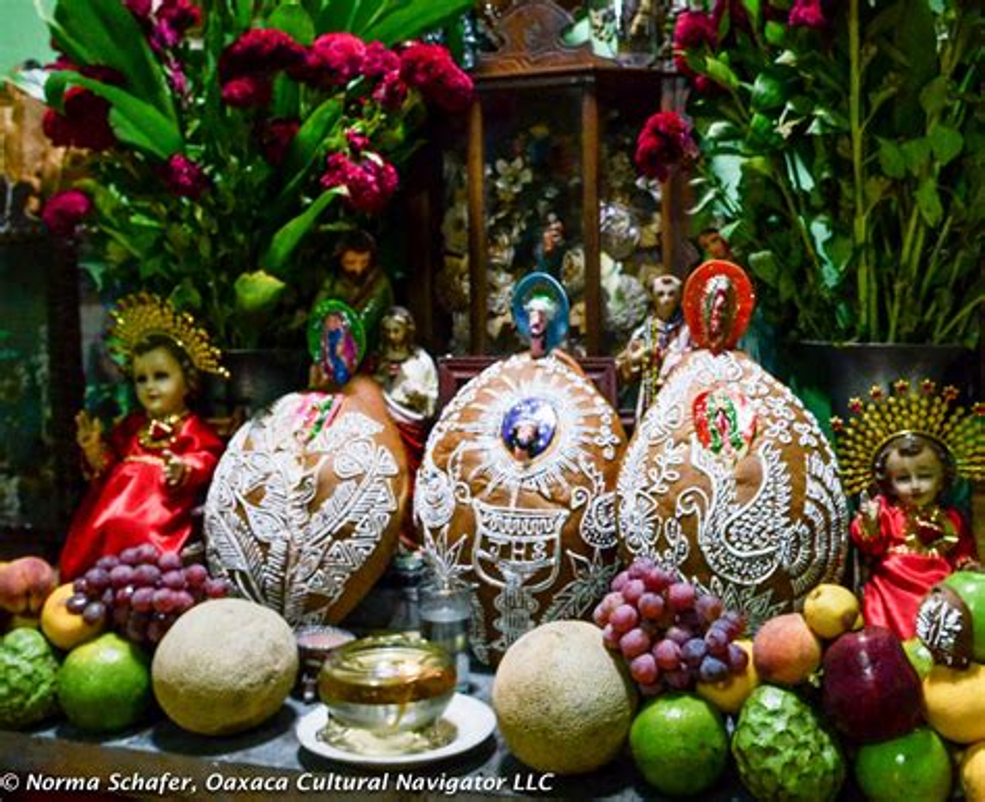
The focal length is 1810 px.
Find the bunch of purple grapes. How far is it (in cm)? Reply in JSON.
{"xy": [142, 591], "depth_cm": 176.3}
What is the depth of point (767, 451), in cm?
174.2
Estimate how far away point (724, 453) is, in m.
1.75
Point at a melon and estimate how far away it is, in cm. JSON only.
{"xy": [564, 699], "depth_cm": 159.7}
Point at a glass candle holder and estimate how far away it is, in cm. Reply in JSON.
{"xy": [387, 684], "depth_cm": 164.6}
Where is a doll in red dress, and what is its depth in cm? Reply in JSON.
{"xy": [146, 441], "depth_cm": 201.8}
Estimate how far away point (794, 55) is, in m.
1.82
